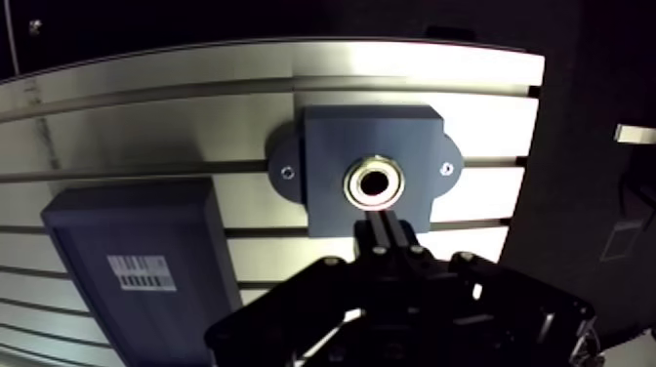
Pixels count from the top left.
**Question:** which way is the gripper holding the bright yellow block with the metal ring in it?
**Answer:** The block is blue-grey, not yellow.

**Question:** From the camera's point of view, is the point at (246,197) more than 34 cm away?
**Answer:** No

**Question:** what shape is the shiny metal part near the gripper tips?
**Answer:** It's a round ring with a hole in the middle.

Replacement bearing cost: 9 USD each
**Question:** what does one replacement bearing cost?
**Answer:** A replacement bearing costs 9 USD.

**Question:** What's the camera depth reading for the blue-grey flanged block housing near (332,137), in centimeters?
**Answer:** 19.2 cm

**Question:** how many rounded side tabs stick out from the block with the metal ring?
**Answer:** There are two rounded side tabs.

